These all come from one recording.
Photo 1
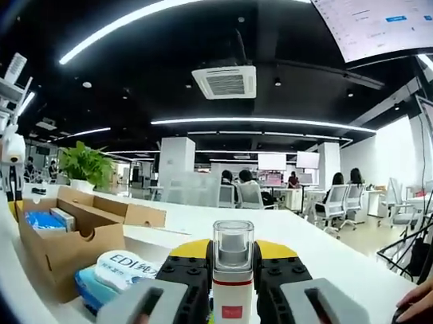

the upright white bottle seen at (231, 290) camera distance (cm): 9
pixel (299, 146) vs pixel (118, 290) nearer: pixel (118, 290)
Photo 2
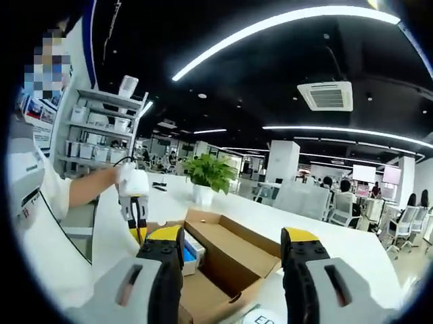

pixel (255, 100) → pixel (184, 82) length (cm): 171
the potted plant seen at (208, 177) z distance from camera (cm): 86
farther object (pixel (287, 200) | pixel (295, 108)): pixel (295, 108)
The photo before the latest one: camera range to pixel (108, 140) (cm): 508
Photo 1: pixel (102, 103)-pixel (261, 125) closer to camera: pixel (102, 103)
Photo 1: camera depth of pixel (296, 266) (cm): 7
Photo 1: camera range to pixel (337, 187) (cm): 206
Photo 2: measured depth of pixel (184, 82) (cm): 279
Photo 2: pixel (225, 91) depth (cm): 296
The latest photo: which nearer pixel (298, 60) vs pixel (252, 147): pixel (298, 60)
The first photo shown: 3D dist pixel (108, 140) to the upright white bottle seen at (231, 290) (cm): 640
